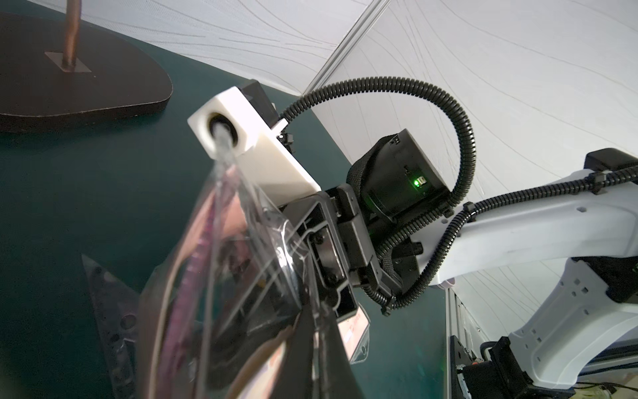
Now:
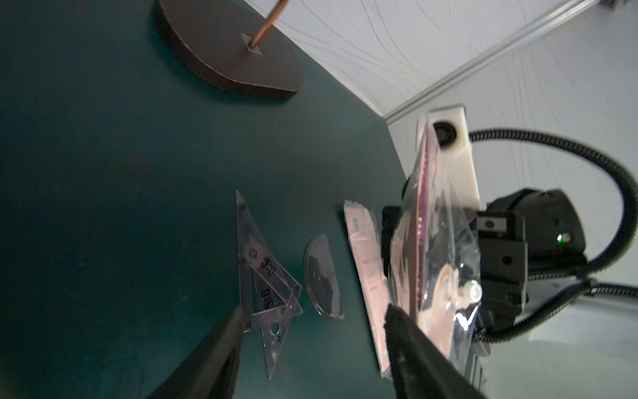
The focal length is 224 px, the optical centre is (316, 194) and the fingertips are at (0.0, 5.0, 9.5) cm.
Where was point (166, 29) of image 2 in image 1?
out of view
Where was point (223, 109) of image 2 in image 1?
[46, 157]
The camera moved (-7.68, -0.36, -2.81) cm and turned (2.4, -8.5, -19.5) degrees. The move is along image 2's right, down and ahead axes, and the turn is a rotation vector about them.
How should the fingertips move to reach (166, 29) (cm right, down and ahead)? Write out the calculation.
Same point in image 1: out of view, so can't triangulate
Depth by eye ≈ 20.3 cm
Right of the camera ≈ -13.6 cm
Down from the camera ≈ -14.1 cm
From the fingertips = (right, down, depth) − fingertips = (-13.6, -14.1, 20.3) − (0.0, 5.0, 9.5) = (-13.6, -19.1, 10.8) cm
Is that point where the fingertips would close? no
